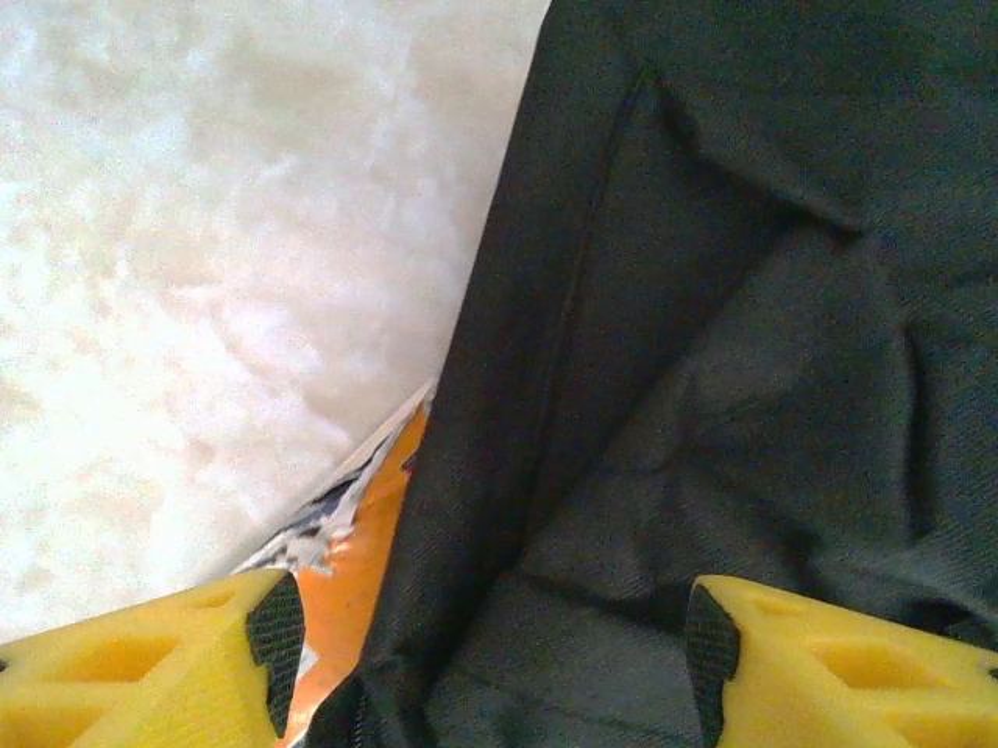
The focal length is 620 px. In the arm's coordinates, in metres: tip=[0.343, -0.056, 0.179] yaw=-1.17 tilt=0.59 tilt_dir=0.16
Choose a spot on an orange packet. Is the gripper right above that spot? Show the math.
Orange packet: pixel (360, 592)
Spot straight below the gripper: (428, 507)
Error right in the image ~ -0.025 m
Error up in the image ~ -0.032 m
Image right, in the arm's axes = (cos(yaw), sin(yaw)) = (cos(-1.17), sin(-1.17)) = (0.390, -0.921)
Image up, in the arm's axes = (-sin(yaw), cos(yaw)) = (0.921, 0.390)
Move = error right * image right + error up * image up = -0.025 * (0.390, -0.921) + (-0.032) * (0.921, 0.390) = (-0.039, 0.011) m
Goal = tip + move = (0.343, -0.056) + (-0.039, 0.011) = (0.304, -0.045) m
Distance to move = sqrt((-0.039)**2 + 0.011**2) = 0.041 m
Lined up (within 0.02 m)? 0.041 >= 0.02, so no
